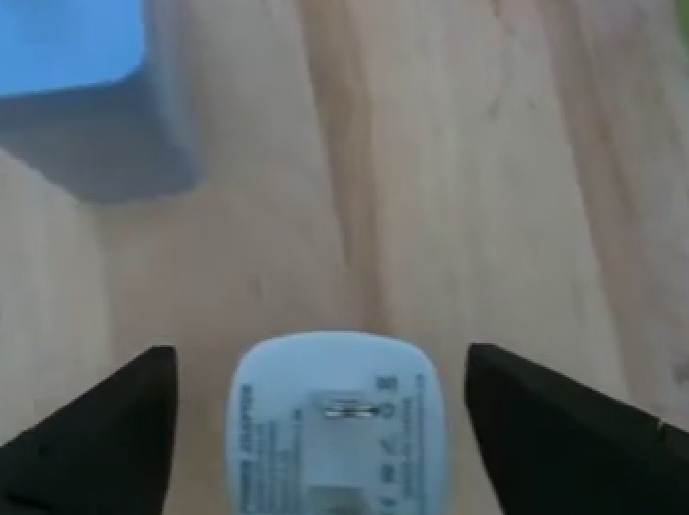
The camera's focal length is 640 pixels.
In its own frame, the gripper should go toward the pale blue block near (44, 30) by 34 mm left and 55 mm up.
